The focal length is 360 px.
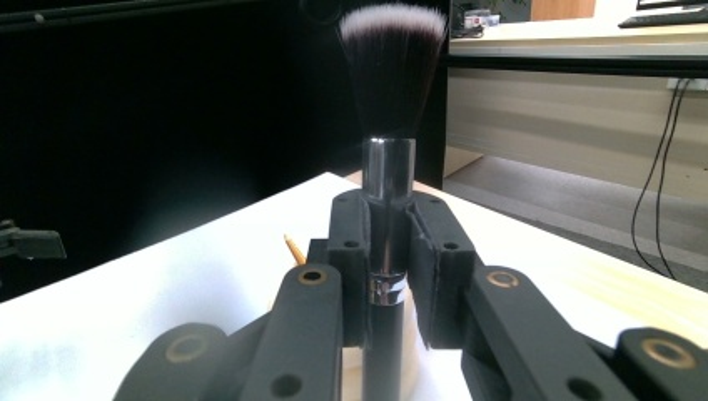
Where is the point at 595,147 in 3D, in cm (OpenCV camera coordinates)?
(86.9, -18.6, 129.6)

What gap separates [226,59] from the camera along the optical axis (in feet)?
3.24

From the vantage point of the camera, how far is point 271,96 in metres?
1.07

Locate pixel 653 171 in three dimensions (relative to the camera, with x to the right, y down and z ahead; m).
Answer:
(0.981, -0.093, 1.176)

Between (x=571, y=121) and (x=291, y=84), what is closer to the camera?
(x=291, y=84)

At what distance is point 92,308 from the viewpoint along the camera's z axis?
413 millimetres

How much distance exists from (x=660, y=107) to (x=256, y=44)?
1232 millimetres

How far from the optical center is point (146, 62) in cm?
90.9

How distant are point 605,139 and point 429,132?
605 mm

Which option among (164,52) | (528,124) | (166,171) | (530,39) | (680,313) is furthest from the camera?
(528,124)

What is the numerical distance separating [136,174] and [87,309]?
65.1 cm

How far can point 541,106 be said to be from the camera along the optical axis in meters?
1.39

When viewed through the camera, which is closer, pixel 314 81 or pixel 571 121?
pixel 314 81

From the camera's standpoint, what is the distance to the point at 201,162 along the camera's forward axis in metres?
1.03

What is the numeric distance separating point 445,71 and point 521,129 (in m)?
0.44

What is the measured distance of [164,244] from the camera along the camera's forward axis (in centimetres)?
51.8

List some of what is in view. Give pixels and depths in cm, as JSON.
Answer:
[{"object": "upright makeup brush", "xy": [384, 151], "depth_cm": 8.3}]

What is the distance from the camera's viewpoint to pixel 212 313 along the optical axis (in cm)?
38.0
